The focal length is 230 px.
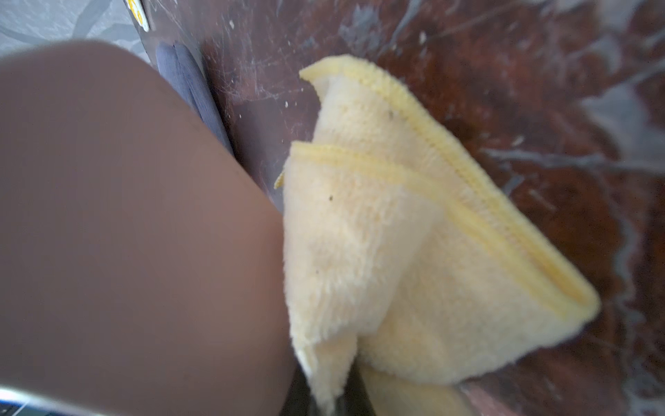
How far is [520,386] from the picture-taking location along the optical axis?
0.084 metres

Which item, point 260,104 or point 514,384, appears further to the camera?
point 260,104

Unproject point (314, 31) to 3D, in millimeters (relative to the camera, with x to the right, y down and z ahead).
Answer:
(-4, -67, 95)

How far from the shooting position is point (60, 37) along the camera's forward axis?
1.485 feet

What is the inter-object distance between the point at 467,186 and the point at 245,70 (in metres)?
0.153

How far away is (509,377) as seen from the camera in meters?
0.087

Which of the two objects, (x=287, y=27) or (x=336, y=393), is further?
(x=287, y=27)

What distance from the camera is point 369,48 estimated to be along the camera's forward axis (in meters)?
0.078

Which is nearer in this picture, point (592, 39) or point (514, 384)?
point (592, 39)

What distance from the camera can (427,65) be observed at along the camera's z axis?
0.066 m

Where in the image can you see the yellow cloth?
(395, 252)

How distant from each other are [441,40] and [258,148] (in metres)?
0.159

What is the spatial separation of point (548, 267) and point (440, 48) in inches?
2.37

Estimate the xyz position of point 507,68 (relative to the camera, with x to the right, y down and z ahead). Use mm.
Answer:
(42, -30, 53)

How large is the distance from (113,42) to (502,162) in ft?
2.385

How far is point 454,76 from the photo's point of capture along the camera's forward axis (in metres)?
0.062

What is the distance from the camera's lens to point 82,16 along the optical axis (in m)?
0.463

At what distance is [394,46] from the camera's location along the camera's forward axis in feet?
0.235
